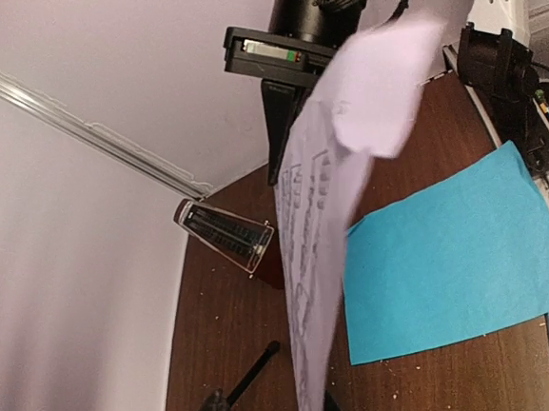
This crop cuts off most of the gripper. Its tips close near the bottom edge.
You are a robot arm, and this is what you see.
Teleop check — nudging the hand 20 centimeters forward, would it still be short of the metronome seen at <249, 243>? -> yes
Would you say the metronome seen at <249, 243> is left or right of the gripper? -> left
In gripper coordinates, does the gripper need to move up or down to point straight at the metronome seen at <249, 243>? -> down
